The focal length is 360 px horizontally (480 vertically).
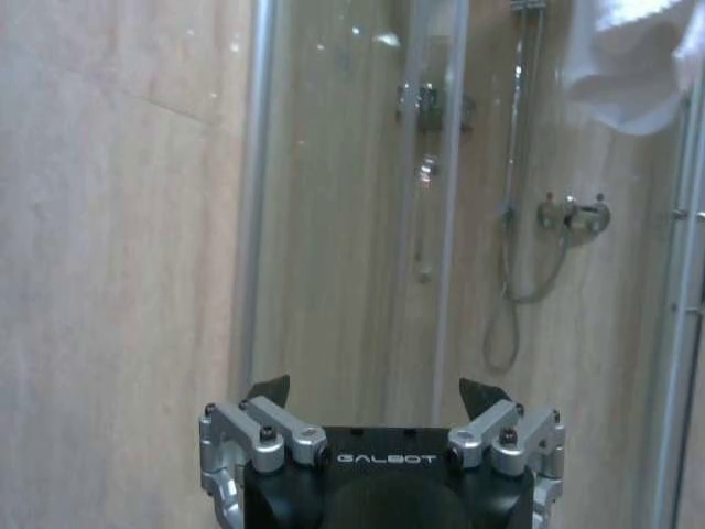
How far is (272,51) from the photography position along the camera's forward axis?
78.5 centimetres

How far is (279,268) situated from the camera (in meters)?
0.76

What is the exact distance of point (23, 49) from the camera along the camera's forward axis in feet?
1.64

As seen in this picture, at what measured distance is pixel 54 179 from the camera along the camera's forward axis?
20.94 inches

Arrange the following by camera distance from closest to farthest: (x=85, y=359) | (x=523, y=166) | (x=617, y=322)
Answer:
(x=85, y=359), (x=617, y=322), (x=523, y=166)

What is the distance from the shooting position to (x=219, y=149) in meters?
0.74

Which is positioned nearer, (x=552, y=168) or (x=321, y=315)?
(x=321, y=315)

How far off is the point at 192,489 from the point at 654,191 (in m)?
1.36

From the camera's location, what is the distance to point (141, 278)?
2.092ft

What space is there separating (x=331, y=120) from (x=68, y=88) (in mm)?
420

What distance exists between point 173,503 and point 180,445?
0.09 meters

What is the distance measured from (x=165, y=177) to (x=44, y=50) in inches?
8.14

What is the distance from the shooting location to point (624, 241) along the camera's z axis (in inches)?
42.56

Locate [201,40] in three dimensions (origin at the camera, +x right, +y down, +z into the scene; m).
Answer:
(-0.310, -0.333, 0.695)

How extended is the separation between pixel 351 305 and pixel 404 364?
0.13 m

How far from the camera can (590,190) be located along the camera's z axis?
1.13 meters

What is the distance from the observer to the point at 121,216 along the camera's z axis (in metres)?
0.61

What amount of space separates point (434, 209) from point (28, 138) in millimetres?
605

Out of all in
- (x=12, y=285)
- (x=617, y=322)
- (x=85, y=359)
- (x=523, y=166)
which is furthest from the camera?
(x=523, y=166)

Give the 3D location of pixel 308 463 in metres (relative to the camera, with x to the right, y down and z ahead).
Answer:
(-0.017, 0.050, 0.120)

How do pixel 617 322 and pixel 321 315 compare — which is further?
pixel 617 322

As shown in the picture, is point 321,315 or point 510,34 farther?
point 510,34

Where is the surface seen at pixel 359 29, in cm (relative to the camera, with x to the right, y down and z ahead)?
(0.1, -33.6, 67.0)
